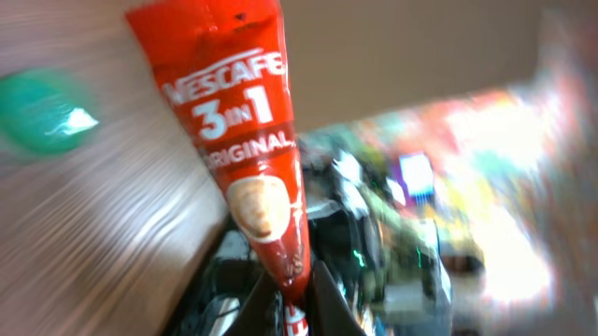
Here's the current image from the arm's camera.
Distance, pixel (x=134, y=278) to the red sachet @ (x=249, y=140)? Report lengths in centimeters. 40.0 centimeters.
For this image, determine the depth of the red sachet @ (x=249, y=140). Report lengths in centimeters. 5.8 centimeters.
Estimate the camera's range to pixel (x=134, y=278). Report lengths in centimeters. 37.6 centimeters.
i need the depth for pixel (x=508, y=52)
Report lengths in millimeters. 724 millimeters.
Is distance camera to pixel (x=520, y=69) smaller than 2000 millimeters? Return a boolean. True
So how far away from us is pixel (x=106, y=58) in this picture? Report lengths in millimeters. 367 millimeters.
